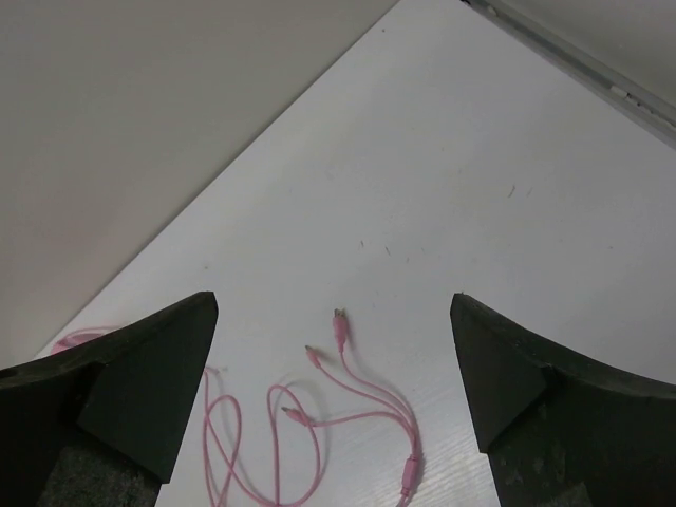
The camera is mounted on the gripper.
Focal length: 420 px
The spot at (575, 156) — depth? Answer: 40.7 cm.
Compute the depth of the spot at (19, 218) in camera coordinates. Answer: 60.8 cm.
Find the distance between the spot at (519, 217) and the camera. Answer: 41.8 cm.
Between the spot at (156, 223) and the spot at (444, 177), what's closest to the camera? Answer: The spot at (444, 177).
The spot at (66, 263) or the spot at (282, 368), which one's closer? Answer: The spot at (282, 368).
